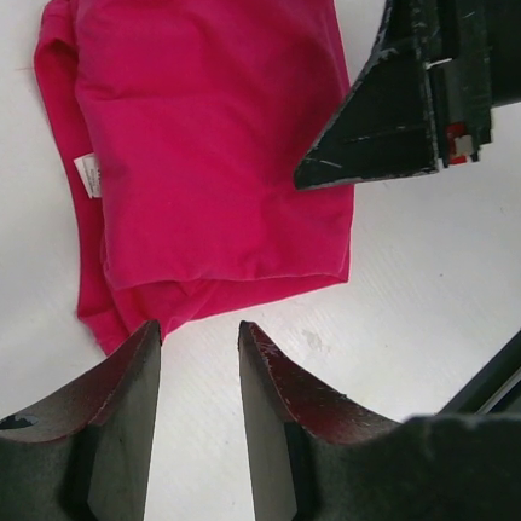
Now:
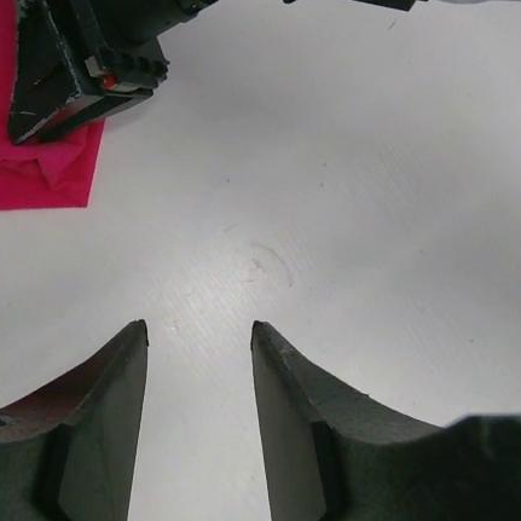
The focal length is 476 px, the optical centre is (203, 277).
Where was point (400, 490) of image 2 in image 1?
on the gripper
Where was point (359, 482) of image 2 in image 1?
on the gripper
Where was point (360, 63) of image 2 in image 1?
out of view
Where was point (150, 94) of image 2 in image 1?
moved
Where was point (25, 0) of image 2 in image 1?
moved
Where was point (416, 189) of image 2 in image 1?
hidden
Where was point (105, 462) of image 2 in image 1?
on the gripper
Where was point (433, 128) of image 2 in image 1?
hidden
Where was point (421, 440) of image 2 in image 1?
on the gripper
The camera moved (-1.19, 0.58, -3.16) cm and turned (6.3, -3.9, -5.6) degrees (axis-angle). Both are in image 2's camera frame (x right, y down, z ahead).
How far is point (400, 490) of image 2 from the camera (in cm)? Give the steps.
Match in image 1: it moves with the camera, so can't triangulate
Depth: about 4.6 cm
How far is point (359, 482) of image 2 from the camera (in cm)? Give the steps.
Match in image 1: it moves with the camera, so can't triangulate
Depth: about 5.1 cm
